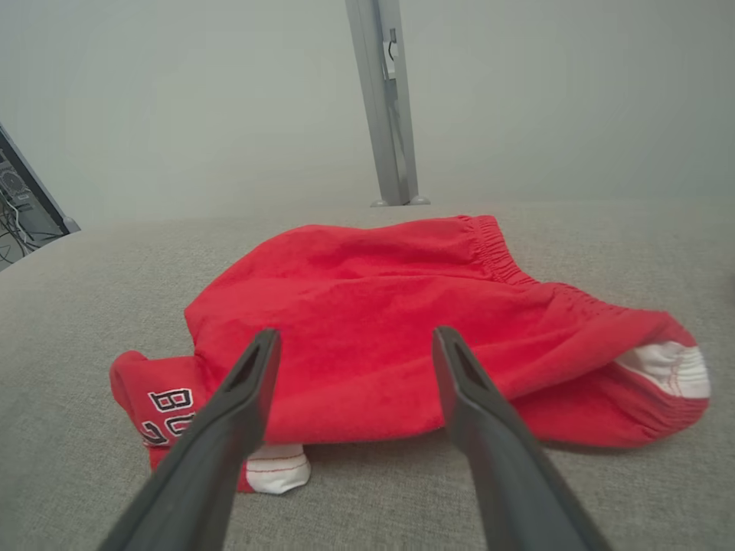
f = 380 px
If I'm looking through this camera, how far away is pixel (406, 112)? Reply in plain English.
Estimated at 63.5 cm.
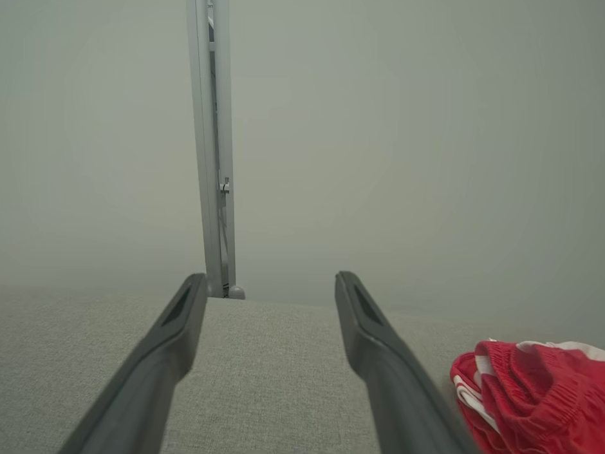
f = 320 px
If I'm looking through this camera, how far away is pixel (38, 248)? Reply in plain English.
Estimated at 73.8 cm.
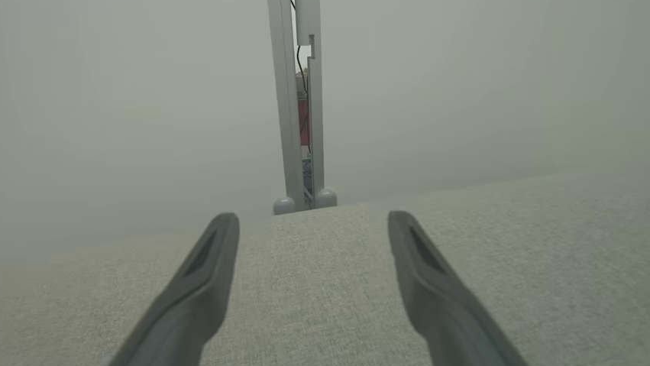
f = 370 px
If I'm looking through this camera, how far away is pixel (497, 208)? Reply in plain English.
Estimated at 35.3 cm.
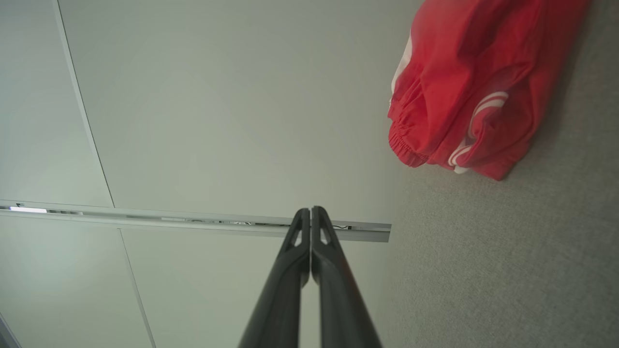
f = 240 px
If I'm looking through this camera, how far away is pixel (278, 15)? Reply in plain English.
Estimated at 45.4 cm.
